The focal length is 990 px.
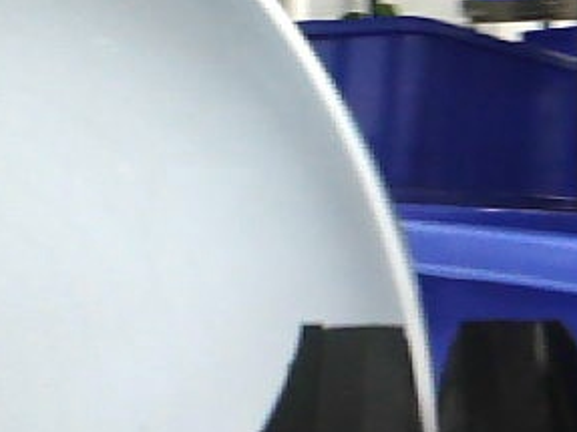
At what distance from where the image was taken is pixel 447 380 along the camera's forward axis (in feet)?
0.34

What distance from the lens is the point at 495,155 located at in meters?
1.01

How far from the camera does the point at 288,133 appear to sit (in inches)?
5.73

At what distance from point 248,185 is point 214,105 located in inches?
0.52

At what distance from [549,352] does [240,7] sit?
68 mm

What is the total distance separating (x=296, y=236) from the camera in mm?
148

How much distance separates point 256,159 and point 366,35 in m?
0.80

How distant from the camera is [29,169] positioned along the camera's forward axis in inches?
6.51

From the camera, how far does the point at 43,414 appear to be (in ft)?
0.56

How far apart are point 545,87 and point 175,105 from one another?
98.2cm

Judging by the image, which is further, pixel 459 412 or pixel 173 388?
pixel 173 388

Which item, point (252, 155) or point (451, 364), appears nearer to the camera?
point (451, 364)

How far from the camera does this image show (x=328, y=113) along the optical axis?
13.5 cm

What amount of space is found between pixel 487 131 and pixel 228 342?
0.88 m

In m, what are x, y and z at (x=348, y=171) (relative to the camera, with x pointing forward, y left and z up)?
(0.137, -0.008, 0.006)

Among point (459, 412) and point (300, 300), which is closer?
point (459, 412)

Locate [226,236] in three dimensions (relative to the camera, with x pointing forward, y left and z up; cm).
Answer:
(15.3, 0.9, -0.3)

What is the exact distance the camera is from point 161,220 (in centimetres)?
15.8

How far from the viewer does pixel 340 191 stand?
0.464 ft

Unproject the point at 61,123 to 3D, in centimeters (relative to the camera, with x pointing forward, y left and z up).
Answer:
(16.1, 3.5, 1.5)

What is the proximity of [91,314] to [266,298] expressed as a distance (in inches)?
1.25
